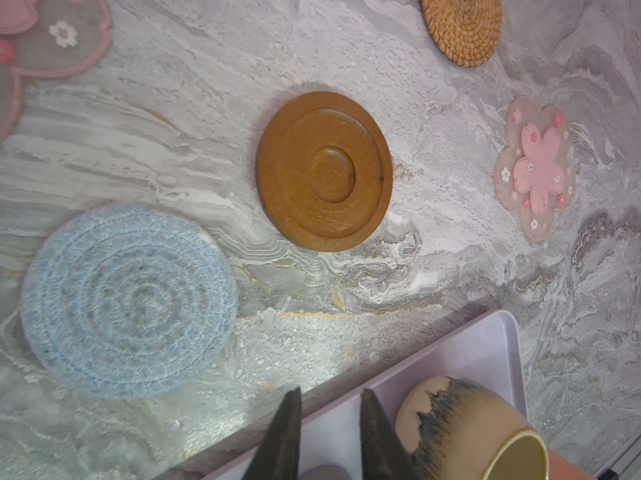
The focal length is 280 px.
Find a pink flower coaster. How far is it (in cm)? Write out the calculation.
Position in the image: (535, 170)
Endpoints: (524, 233), (552, 106)
Span in the image = √((552 - 524)² + (233 - 106)²) = 130 px
Real span ≈ 14.8 cm
Distance from the camera = focal length × real span / span in the image = 280 × 14.8 / 130 = 31.9 cm
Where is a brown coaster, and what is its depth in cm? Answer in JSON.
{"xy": [324, 161], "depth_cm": 21.2}
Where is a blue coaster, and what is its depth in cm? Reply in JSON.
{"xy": [130, 291], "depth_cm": 16.3}
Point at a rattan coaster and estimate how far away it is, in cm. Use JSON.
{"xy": [463, 23], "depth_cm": 26.3}
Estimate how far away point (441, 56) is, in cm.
26.0
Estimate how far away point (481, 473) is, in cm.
17.2
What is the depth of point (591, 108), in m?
0.376
